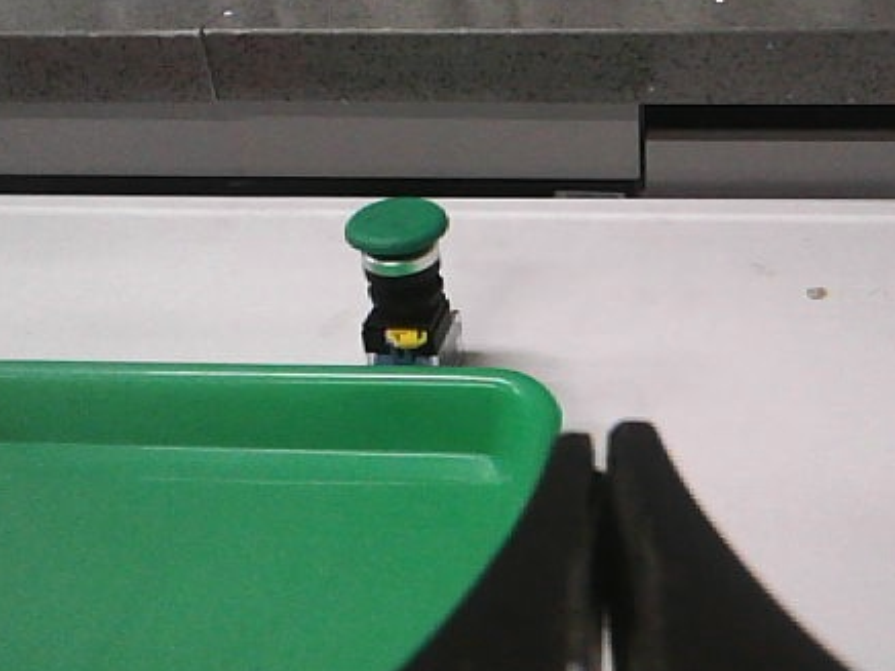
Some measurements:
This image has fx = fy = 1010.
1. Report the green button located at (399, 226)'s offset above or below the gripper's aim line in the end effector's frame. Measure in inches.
In the gripper frame, the vertical correction needed to align with the green button located at (399, 226) is 2.4 in down.
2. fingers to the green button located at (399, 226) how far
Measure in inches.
From the fingertips, the distance to the green button located at (399, 226) comes to 10.7 in.
